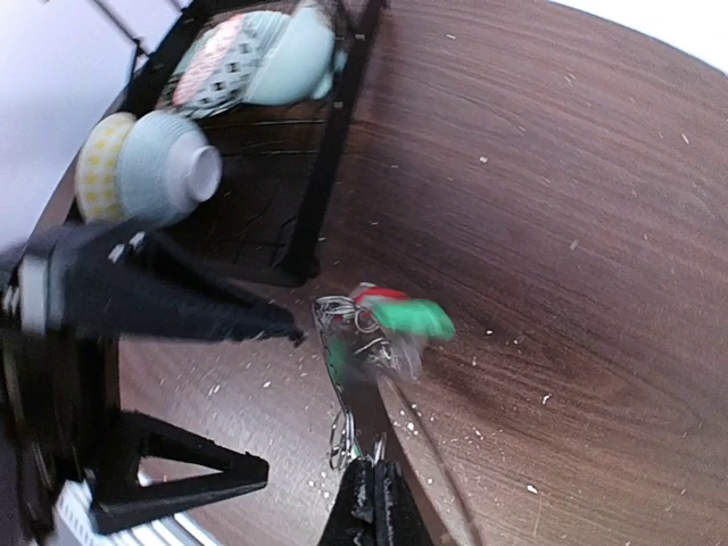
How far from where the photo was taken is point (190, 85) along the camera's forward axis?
35.7 cm

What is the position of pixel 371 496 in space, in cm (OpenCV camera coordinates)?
(0.1, 4.9, 7.4)

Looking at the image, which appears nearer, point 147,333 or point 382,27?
point 147,333

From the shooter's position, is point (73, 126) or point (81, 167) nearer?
point (81, 167)

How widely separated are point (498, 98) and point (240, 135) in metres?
0.267

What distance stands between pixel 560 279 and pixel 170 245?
268mm

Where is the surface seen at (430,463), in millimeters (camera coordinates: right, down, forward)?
(45, 141, 256)

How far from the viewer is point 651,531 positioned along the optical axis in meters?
0.195

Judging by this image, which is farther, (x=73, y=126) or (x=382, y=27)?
(x=73, y=126)

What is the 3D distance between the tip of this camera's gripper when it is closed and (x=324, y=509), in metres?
0.215

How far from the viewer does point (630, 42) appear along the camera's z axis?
13.14 inches

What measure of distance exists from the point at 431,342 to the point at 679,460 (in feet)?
0.757

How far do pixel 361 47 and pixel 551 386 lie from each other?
350 mm

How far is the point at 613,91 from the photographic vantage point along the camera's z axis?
1.045 feet

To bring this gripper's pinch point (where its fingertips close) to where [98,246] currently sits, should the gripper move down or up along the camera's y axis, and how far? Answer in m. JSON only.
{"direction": "up", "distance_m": 0.062}

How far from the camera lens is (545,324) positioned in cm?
26.9

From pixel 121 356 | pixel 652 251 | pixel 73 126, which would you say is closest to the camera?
pixel 652 251

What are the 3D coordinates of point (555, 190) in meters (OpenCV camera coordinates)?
(0.160, -0.068, 0.300)

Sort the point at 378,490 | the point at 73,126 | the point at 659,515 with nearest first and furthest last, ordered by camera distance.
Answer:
the point at 378,490, the point at 659,515, the point at 73,126

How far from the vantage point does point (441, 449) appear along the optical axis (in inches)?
10.14

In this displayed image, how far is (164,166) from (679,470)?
0.486m

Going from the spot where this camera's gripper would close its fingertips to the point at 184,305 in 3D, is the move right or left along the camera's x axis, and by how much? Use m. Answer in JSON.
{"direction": "left", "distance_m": 0.053}

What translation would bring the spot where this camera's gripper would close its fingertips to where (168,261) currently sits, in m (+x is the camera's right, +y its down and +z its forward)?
(-0.075, -0.058, 0.037)

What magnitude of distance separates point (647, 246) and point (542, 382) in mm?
150

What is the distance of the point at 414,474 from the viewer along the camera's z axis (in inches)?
10.05

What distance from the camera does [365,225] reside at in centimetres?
32.7

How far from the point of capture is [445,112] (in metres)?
0.348
